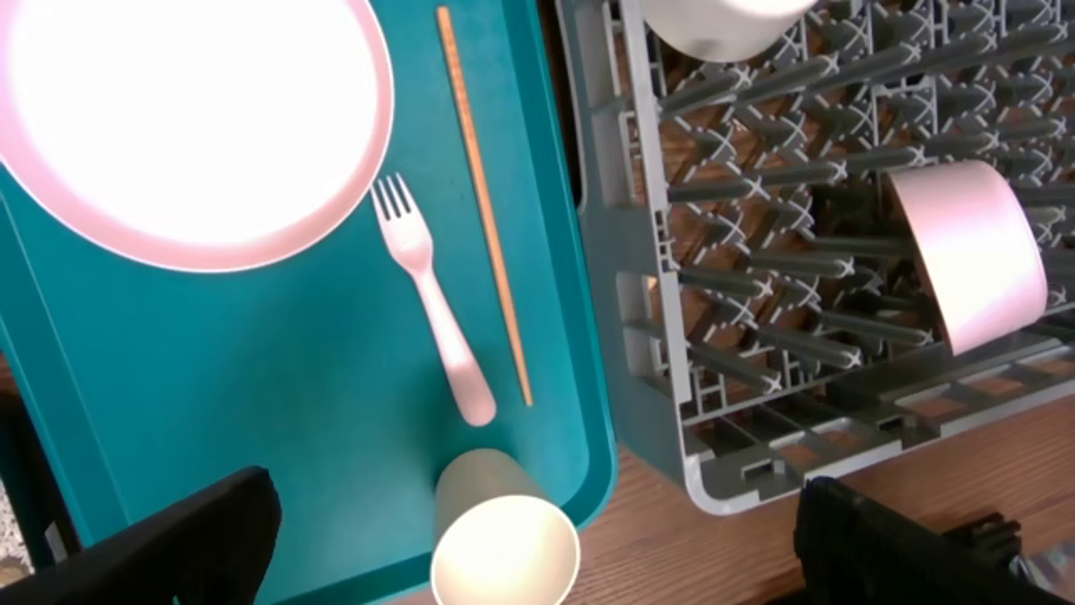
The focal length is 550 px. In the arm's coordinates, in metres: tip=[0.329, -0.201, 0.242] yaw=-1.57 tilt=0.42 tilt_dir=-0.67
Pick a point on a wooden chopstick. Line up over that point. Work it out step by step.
Wooden chopstick: at (513, 333)
Going straight down, the gripper lands at: (429, 308)
Error right in the picture ≈ 0.052 m
Error up in the picture ≈ -0.019 m
Picture right, in the arm's axes = (cos(yaw), sin(yaw)) = (cos(-1.57), sin(-1.57)) = (0.001, -1.000)
Picture up, in the arm's axes = (-sin(yaw), cos(yaw)) = (1.000, 0.001)
Move = error right × picture right + error up × picture up = 0.052 × (0.001, -1.000) + (-0.019) × (1.000, 0.001) = (-0.019, -0.052) m
Target = tip + move = (0.329, -0.201) + (-0.019, -0.052) = (0.310, -0.253) m
Length of the move = √((-0.019)² + (-0.052)²) = 0.055 m
Already lined up (within 0.02 m)? 0.055 ≥ 0.02, so no
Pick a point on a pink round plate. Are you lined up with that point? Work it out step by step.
Pink round plate: at (195, 110)
Going straight down, the gripper lands at: (429, 308)
Error right in the picture ≈ -0.118 m
Error up in the picture ≈ 0.106 m
Picture right, in the arm's axes = (cos(yaw), sin(yaw)) = (cos(-1.57), sin(-1.57)) = (0.001, -1.000)
Picture up, in the arm's axes = (-sin(yaw), cos(yaw)) = (1.000, 0.001)
Move = error right × picture right + error up × picture up = -0.118 × (0.001, -1.000) + 0.106 × (1.000, 0.001) = (0.106, 0.118) m
Target = tip + move = (0.329, -0.201) + (0.106, 0.118) = (0.435, -0.083) m
Length of the move = √(0.106² + 0.118²) = 0.159 m
Lined up (within 0.02 m)? 0.159 ≥ 0.02, so no
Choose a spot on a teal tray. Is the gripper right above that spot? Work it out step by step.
Teal tray: at (195, 377)
Going straight down, the gripper lands at: (429, 308)
Error right in the picture ≈ -0.129 m
Error up in the picture ≈ -0.037 m
Picture right, in the arm's axes = (cos(yaw), sin(yaw)) = (cos(-1.57), sin(-1.57)) = (0.001, -1.000)
Picture up, in the arm's axes = (-sin(yaw), cos(yaw)) = (1.000, 0.001)
Move = error right × picture right + error up × picture up = -0.129 × (0.001, -1.000) + (-0.037) × (1.000, 0.001) = (-0.037, 0.129) m
Target = tip + move = (0.329, -0.201) + (-0.037, 0.129) = (0.292, -0.072) m
Length of the move = √((-0.037)² + 0.129²) = 0.134 m
Lined up (within 0.02 m)? 0.134 ≥ 0.02, so no
